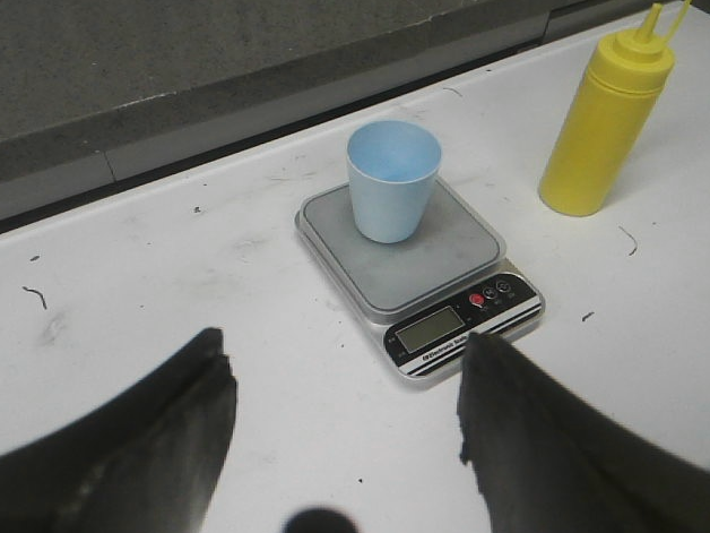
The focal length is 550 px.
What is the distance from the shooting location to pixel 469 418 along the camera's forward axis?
113 millimetres

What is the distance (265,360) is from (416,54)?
15.74 inches

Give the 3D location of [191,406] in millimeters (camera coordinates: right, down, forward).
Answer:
(-27, 23, 94)

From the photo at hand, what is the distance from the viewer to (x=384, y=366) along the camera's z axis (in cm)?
44.1

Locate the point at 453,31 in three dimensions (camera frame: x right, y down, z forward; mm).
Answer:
(115, -274, 639)

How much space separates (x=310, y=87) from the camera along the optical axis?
22.97 inches

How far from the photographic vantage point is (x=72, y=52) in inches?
21.08

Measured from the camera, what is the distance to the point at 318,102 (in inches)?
24.30

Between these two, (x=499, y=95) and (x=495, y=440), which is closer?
(x=495, y=440)

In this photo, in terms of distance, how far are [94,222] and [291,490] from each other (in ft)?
1.03

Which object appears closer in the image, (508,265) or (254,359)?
(254,359)

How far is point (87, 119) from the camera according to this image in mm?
476

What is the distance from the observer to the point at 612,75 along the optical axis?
441 millimetres

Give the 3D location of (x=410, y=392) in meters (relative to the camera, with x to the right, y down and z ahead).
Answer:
(0.043, 0.095, 0.428)

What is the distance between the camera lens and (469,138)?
0.63m

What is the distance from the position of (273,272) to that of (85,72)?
258 mm

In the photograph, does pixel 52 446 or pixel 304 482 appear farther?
pixel 304 482

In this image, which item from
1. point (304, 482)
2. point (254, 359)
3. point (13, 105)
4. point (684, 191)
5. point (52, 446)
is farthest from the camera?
point (684, 191)

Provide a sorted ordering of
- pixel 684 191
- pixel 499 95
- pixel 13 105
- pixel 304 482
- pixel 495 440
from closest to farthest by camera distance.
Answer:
pixel 495 440
pixel 304 482
pixel 13 105
pixel 684 191
pixel 499 95

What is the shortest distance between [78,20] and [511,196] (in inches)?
19.16

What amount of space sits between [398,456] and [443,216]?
0.21m

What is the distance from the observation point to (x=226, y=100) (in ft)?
1.76

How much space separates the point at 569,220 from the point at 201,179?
373mm
